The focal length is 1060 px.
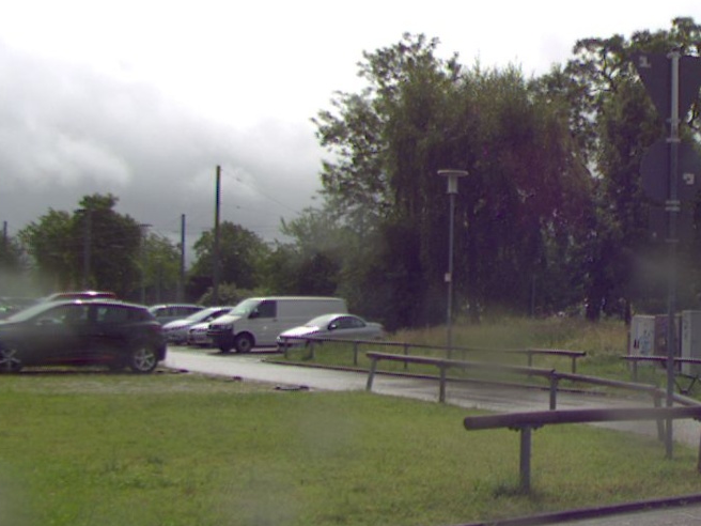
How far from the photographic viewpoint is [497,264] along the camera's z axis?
4061 cm

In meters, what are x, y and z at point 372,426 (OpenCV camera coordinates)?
(0.26, 1.70, 11.52)

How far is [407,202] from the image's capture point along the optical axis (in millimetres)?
41450

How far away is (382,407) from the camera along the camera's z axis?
45.7 ft

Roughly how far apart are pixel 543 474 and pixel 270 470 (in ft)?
6.83

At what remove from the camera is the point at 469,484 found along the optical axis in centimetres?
745

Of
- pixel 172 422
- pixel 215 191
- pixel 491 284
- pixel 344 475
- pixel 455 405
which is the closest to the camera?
pixel 344 475

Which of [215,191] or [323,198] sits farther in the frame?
[215,191]

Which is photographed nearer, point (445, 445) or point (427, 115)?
point (445, 445)

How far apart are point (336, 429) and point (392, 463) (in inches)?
111

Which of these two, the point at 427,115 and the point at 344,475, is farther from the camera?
the point at 427,115

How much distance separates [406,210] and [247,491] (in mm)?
34557

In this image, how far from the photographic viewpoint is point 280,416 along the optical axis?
1256 cm

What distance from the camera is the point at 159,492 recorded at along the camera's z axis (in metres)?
7.10

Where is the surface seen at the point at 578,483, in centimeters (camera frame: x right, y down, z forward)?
(170, 158, 769)

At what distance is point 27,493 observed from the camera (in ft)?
22.6

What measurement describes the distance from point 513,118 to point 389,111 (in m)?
5.06

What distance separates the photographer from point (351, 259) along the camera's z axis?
157ft

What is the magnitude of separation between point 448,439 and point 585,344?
17.2 m

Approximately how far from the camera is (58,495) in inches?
273

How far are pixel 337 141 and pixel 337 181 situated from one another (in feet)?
6.08

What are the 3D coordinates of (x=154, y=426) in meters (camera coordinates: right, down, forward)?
(-1.95, 1.61, 11.15)

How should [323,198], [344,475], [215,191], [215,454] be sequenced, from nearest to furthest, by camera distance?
[344,475] < [215,454] < [323,198] < [215,191]
